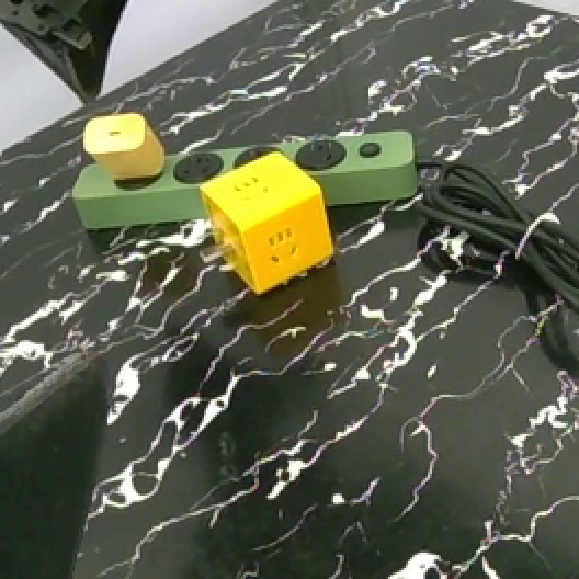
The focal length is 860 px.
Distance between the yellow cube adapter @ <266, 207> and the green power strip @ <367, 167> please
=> 0.101m.
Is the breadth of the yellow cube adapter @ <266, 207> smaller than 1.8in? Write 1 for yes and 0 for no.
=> 0
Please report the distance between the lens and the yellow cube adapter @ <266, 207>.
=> 0.525m.
